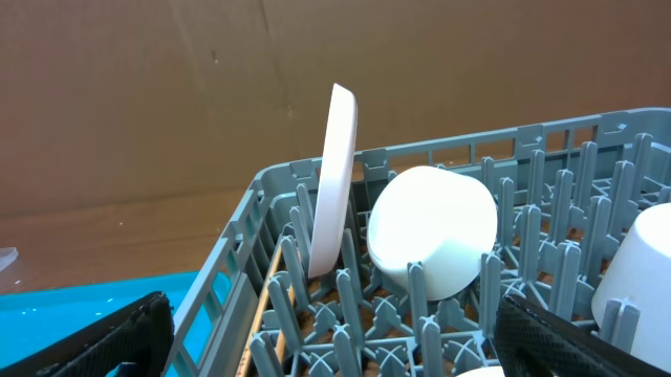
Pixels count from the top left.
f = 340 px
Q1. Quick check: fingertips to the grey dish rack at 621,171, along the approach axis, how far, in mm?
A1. It's 262 mm.

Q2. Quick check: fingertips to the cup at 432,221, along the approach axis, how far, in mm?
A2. It's 159 mm.

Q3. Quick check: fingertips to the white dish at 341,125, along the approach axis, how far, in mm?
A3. It's 185 mm.

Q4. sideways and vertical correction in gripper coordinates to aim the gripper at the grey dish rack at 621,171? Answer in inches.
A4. Move the gripper 12.0 in right and 2.4 in down.

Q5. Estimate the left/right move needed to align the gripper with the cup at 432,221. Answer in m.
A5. For the cup at 432,221: 0.077 m right.

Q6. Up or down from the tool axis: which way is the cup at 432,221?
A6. In the gripper frame, pointing straight at the cup at 432,221 requires the gripper to move down.

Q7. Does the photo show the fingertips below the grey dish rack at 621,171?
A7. Yes.

